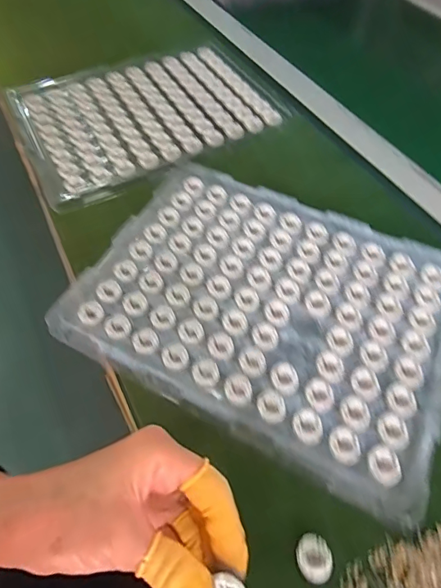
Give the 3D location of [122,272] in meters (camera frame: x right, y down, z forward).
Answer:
(-0.100, -0.024, 0.444)

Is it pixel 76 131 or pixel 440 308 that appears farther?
pixel 76 131

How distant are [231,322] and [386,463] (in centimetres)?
16.8

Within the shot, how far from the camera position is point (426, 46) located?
4.053 feet

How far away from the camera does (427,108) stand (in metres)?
1.040

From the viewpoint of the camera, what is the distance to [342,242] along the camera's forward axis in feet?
1.528

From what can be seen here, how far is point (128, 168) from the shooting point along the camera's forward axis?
532 millimetres

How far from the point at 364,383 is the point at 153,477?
8.49 inches

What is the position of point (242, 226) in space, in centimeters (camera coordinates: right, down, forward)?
(2.5, -7.7, 47.9)

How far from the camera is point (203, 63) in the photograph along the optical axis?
2.125ft

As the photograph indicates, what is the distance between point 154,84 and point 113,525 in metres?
0.589

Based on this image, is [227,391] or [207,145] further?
[207,145]

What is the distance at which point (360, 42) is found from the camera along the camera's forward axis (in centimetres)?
122.6

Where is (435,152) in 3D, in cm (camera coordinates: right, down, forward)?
(53.9, -35.7, 105.0)

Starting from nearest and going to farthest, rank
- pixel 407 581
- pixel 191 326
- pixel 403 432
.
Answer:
pixel 407 581
pixel 403 432
pixel 191 326

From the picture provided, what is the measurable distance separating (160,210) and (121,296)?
0.113 metres

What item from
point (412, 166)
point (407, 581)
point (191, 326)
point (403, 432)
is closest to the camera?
point (407, 581)

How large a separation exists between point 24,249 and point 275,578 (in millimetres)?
1383

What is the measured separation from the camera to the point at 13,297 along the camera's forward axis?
1.525m

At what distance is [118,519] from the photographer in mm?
225

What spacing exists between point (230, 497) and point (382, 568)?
15.7 centimetres

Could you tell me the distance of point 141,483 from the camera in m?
0.237

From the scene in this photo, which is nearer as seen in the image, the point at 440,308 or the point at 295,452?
the point at 295,452
